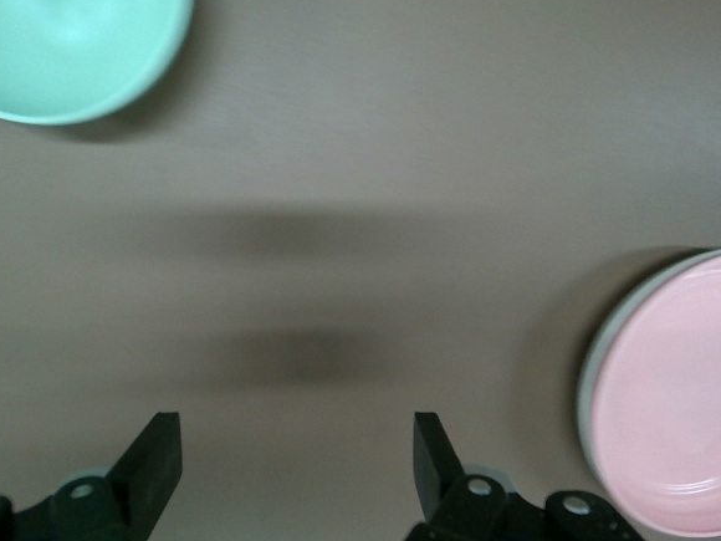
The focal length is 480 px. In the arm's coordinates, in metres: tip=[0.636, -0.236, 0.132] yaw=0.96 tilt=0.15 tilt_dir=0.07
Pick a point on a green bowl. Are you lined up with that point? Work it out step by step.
Green bowl: at (47, 34)
Spot straight below the gripper: (288, 302)
Offset right in the picture: about -0.121 m
Offset up in the picture: about 0.155 m
Picture right, in the arm's axes = (cos(yaw), sin(yaw)) = (cos(0.96), sin(0.96)) = (0.574, 0.819)
Picture up, in the arm's axes = (-sin(yaw), cos(yaw)) = (-0.819, 0.574)
Move = offset right * picture right + offset up * picture up = -0.121 * (0.574, 0.819) + 0.155 * (-0.819, 0.574) = (-0.196, -0.010) m
New position = tip + move = (0.636, -0.236) + (-0.196, -0.010) = (0.440, -0.246) m
Length of the move = sqrt((-0.196)^2 + (-0.010)^2) = 0.196 m
Lined up (within 0.02 m)? 0.196 >= 0.02, so no
